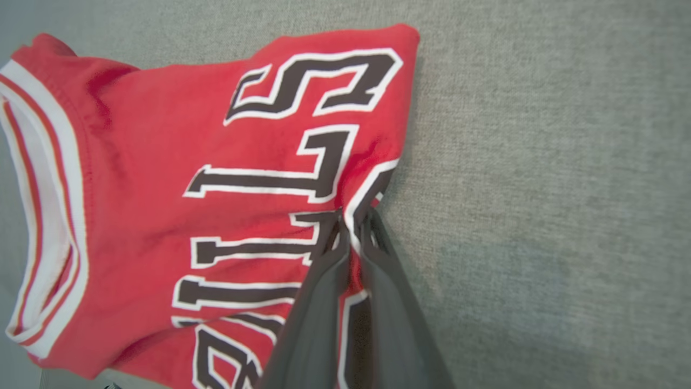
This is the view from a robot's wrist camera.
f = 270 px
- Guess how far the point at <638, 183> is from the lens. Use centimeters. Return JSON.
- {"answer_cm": 7.8}
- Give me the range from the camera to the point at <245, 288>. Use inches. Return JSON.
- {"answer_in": 4.0}
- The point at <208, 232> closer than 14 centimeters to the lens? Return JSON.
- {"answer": true}
